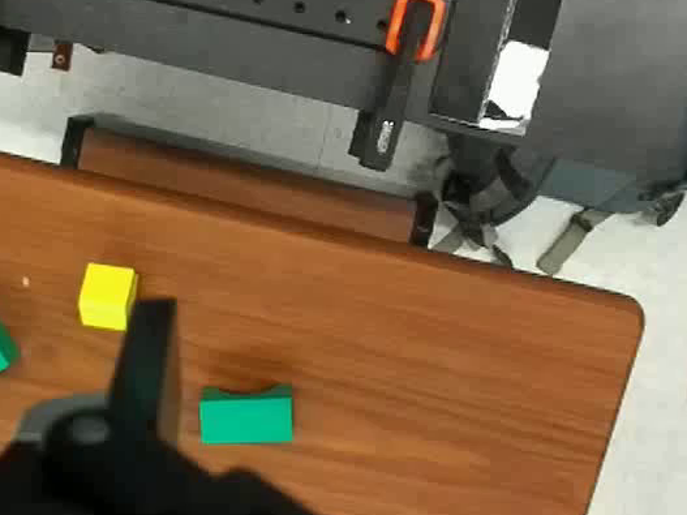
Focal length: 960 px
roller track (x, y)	can't see any roller track
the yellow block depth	59.2 centimetres
